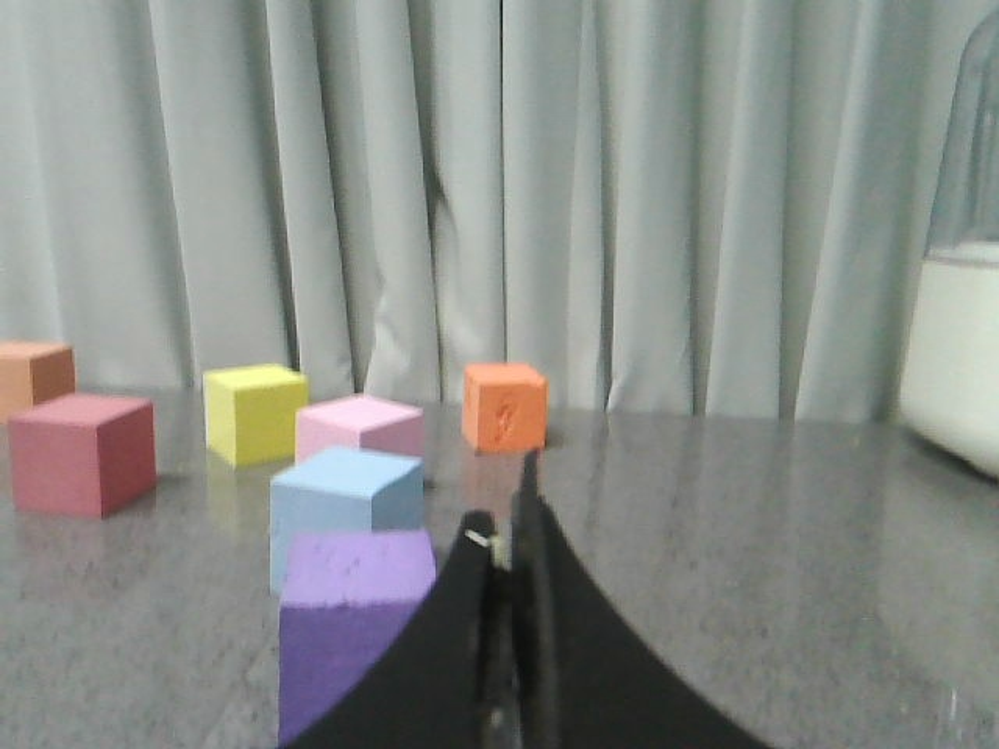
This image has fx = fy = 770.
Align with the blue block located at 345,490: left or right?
left

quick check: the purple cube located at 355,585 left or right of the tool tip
left

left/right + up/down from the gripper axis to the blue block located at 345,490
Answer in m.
left 0.078 m, down 0.124 m

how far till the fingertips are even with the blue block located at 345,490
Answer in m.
about 0.232 m

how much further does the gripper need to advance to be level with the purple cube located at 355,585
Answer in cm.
about 14.2 cm

